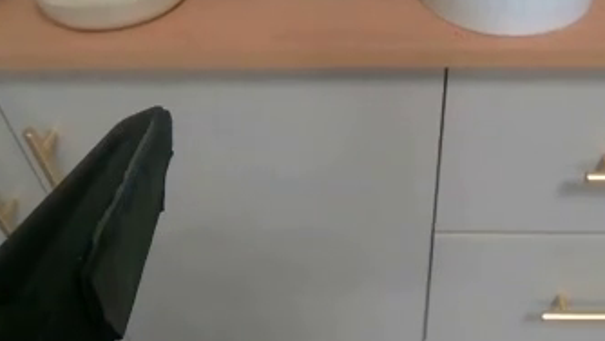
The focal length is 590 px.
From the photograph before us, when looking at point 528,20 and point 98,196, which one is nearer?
point 98,196

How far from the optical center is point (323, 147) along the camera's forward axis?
54.5 centimetres

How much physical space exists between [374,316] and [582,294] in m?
0.26

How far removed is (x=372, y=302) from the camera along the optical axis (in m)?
0.76

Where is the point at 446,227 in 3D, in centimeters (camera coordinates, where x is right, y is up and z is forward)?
(15.4, -6.0, 62.5)

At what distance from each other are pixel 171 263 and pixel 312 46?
38.0cm

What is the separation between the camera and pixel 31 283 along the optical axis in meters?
0.09

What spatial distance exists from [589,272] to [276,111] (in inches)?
16.13

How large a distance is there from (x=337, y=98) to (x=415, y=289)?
32.6 cm

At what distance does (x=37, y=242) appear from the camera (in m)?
0.10

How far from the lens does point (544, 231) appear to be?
2.034 ft

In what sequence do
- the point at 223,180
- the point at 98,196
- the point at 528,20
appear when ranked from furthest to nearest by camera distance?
1. the point at 223,180
2. the point at 528,20
3. the point at 98,196

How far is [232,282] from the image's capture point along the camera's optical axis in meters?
0.75

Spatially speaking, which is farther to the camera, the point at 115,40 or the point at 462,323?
the point at 462,323

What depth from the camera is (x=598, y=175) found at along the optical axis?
535mm

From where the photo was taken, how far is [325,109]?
50.8 cm

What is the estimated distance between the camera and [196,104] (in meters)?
0.52

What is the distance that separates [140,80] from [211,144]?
8.8 cm

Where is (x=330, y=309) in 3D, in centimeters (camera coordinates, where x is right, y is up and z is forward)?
(3.8, -17.9, 78.3)

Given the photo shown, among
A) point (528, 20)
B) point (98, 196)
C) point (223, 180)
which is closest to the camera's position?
point (98, 196)

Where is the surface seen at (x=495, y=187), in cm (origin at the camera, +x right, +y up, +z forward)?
(19.0, -1.7, 57.3)

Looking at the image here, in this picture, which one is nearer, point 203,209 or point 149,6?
point 149,6

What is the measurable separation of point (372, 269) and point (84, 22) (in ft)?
1.34
